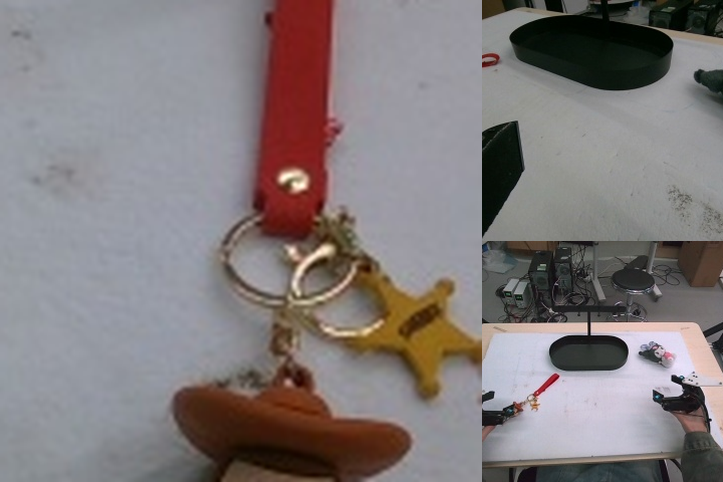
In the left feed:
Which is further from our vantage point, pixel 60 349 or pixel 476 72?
pixel 476 72

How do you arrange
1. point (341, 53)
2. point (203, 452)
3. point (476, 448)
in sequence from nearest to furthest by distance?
point (203, 452), point (476, 448), point (341, 53)

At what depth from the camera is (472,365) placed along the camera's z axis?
19.1 cm

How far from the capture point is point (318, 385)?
182mm

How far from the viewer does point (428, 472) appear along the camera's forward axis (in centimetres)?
17.3

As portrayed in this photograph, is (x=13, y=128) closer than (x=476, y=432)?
No

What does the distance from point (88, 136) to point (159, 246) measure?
0.040 meters

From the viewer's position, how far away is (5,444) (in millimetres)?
162

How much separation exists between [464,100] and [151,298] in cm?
11.1

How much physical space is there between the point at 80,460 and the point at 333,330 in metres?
0.062

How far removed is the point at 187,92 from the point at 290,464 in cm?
11.9

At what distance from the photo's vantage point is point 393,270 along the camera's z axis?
0.204 m

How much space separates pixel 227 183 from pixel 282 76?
3.6 centimetres

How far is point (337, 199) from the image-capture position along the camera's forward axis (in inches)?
8.52

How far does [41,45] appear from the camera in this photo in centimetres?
23.8

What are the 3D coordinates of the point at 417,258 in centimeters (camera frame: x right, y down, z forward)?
(4.1, 0.5, 20.7)

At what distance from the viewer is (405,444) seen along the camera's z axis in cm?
14.9

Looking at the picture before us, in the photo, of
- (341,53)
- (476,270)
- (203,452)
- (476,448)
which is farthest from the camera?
(341,53)

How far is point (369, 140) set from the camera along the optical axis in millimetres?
232

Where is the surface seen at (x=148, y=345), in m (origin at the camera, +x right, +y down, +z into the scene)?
(-0.020, 0.022, 0.182)

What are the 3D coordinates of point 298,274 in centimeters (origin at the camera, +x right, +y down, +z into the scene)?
(1.3, 0.8, 19.7)

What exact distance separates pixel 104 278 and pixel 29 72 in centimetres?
7.2

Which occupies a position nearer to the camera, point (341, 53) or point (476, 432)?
point (476, 432)
